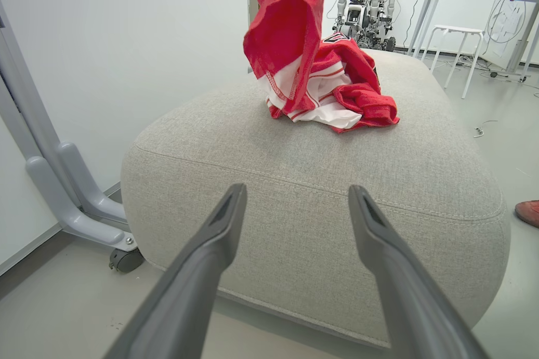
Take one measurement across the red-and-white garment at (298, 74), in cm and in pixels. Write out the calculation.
Real size ≈ 14.1 cm
Edge pixels: (264, 89), (359, 48)
Size in the image = √((359 − 264)² + (89 − 48)²) = 103 px
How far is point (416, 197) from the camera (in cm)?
27.8
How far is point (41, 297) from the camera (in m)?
0.48
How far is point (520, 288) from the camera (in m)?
0.55
